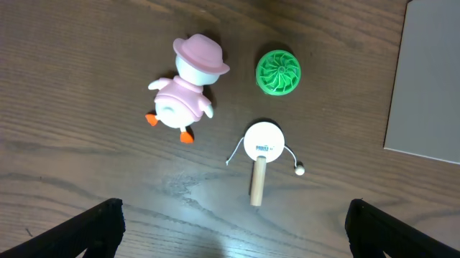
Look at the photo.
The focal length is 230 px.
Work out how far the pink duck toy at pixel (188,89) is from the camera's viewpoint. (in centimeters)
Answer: 25.1cm.
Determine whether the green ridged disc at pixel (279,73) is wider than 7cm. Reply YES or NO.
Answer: NO.
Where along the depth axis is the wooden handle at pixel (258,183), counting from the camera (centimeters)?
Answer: 28.1cm.
